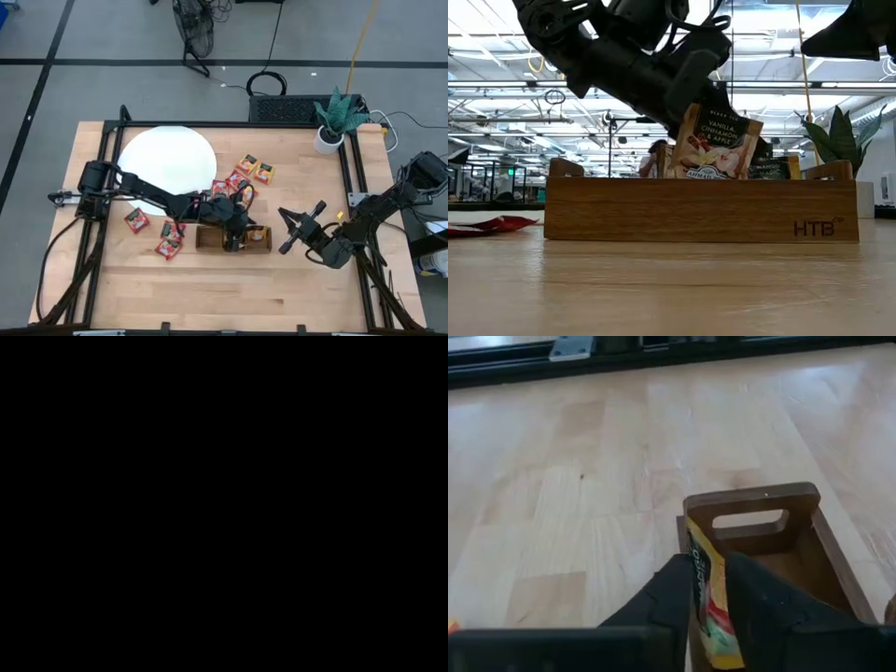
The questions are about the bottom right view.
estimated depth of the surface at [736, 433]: 28.6 cm
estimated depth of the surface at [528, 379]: 38.2 cm
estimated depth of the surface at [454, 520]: 24.0 cm
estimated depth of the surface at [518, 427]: 31.8 cm
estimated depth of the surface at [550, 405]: 34.3 cm
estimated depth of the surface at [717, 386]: 34.5 cm
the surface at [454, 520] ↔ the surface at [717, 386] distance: 28.8 cm
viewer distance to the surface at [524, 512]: 24.0 cm
